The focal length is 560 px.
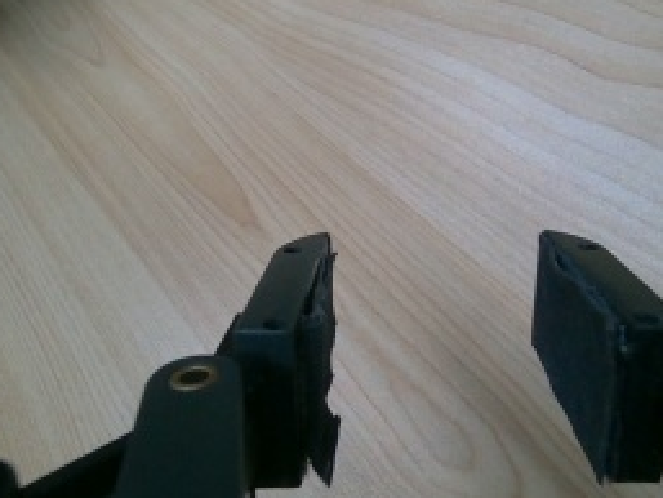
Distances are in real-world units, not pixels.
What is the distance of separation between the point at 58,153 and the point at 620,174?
23.3 centimetres

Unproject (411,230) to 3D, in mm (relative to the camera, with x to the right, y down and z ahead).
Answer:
(25, -6, 171)

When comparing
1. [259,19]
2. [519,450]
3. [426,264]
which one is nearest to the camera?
[519,450]

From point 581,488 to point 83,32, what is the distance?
30.4cm

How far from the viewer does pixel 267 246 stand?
19.1cm

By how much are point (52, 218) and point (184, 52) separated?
9.1 centimetres

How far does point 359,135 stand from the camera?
19.5cm

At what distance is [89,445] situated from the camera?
188 millimetres

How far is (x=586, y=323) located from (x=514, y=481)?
2.81 inches

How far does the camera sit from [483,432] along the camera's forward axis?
0.138 metres

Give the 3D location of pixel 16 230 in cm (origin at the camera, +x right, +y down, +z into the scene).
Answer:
(-13.2, -0.8, 25.1)

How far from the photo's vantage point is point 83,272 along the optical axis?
0.222 m

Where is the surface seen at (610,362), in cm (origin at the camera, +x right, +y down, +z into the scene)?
(3.6, 1.5, 6.9)

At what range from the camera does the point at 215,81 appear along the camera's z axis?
0.239 m

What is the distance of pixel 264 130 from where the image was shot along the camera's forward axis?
215mm

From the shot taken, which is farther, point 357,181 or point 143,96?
point 143,96

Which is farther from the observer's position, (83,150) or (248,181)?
(83,150)

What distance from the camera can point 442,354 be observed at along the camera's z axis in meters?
0.151

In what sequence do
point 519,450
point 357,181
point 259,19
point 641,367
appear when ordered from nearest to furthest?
point 641,367 < point 519,450 < point 357,181 < point 259,19

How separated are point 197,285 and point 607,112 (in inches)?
5.63

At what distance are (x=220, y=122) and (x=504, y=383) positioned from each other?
0.490 feet

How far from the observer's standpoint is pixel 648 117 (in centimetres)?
15.3
